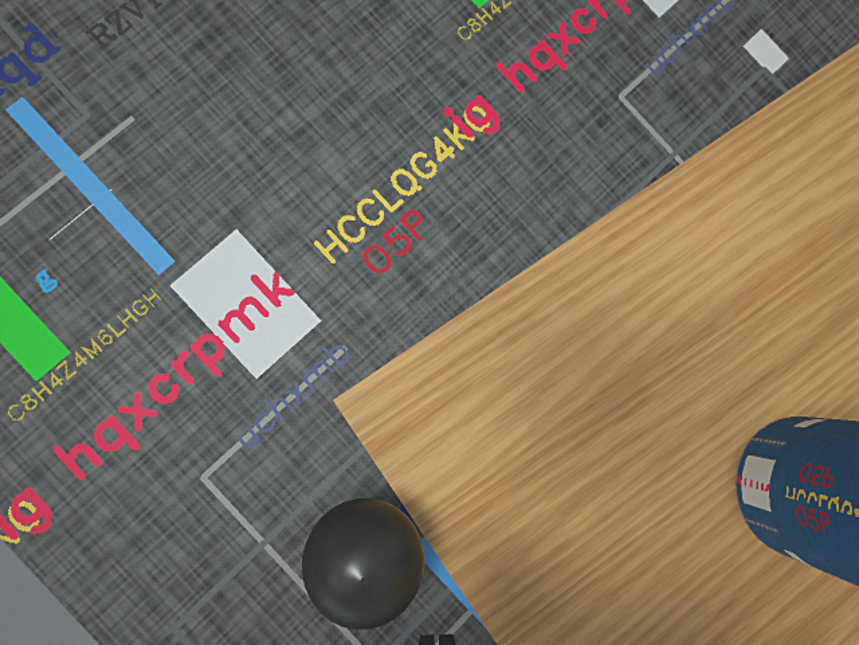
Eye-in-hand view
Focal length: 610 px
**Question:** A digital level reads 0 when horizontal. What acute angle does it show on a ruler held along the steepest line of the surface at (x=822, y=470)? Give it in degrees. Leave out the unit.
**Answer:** 90

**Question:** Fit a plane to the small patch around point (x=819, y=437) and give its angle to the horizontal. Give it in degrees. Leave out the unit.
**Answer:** 90

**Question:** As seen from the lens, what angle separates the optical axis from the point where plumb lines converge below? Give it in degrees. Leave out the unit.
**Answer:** 8

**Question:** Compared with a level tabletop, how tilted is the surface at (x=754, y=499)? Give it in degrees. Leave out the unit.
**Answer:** 90

